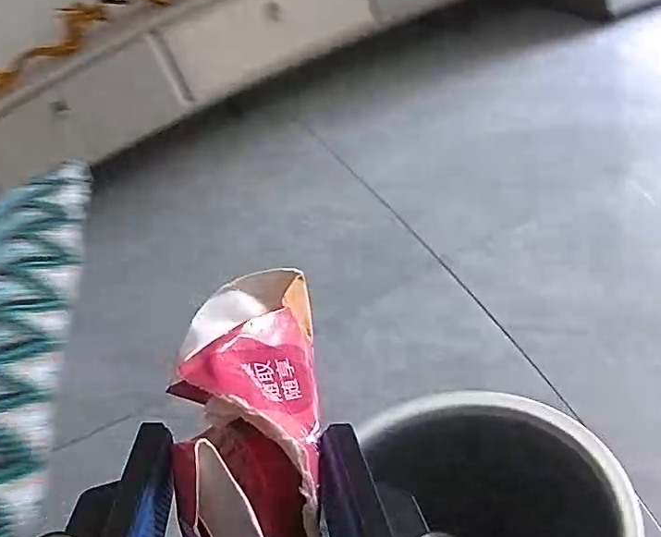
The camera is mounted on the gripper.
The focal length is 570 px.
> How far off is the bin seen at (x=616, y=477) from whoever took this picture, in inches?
12.7 in
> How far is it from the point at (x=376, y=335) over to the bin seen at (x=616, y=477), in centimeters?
54.4 cm
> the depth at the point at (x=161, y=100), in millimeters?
1455 mm
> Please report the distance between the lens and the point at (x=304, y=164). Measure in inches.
51.6 in
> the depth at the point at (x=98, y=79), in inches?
53.4 in
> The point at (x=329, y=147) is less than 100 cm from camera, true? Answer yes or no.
No
